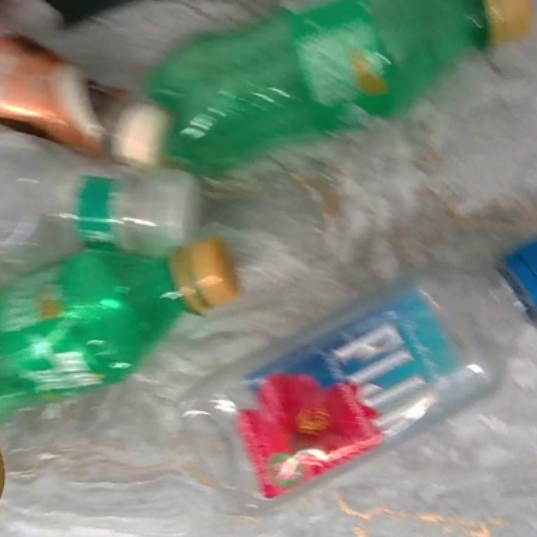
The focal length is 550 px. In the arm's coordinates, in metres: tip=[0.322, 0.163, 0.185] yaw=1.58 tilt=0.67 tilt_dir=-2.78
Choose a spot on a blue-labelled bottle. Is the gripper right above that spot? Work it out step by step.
Blue-labelled bottle: pixel (370, 386)
Where the gripper would land: (352, 385)
Error right in the image ~ 0.007 m
Error up in the image ~ -0.001 m
Image right, in the arm's axes = (cos(yaw), sin(yaw)) = (cos(1.58), sin(1.58)) = (-0.009, 1.000)
Image up, in the arm's axes = (-sin(yaw), cos(yaw)) = (-1.000, -0.009)
Move = error right * image right + error up * image up = 0.007 * (-0.009, 1.000) + (-0.001) * (-1.000, -0.009) = (0.001, 0.007) m
Target = tip + move = (0.322, 0.163) + (0.001, 0.007) = (0.323, 0.170) m
Length of the move = sqrt(0.001**2 + 0.007**2) = 0.007 m
Lined up (within 0.02 m)? 0.007 < 0.02, so yes
